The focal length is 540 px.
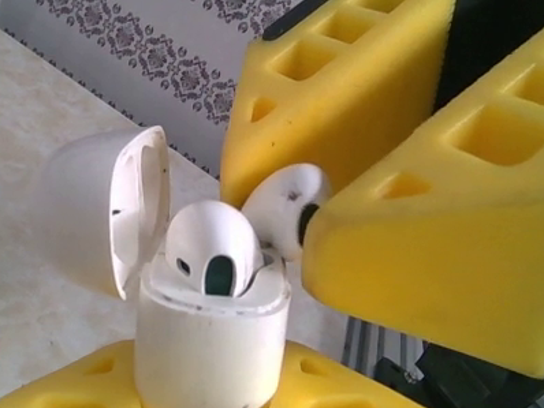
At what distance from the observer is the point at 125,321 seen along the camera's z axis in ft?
1.434

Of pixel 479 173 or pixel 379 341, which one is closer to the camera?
pixel 479 173

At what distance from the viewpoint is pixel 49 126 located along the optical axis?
23.55 inches

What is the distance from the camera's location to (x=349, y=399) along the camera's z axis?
0.073 m

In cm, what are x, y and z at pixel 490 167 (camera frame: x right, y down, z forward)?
(2.8, -0.5, 7.2)

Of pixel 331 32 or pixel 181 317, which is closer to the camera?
pixel 181 317

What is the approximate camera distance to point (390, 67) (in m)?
0.104

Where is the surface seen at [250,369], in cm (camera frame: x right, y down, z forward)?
(-0.3, 2.0, 6.7)

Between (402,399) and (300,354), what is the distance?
1.7cm

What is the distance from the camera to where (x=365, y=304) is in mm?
79

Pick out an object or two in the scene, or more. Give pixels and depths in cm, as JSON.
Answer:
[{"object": "seated earbud", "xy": [212, 249], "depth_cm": 6.8}, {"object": "open white plastic charging case", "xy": [209, 354], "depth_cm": 6.5}]

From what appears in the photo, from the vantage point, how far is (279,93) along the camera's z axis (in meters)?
0.096

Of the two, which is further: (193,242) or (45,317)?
(45,317)

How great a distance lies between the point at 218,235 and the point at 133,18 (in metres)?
0.765

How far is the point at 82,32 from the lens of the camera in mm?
778

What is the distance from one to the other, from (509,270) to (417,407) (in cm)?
2.1

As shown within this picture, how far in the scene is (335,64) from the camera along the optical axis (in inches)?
3.86

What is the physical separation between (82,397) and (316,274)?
35 mm
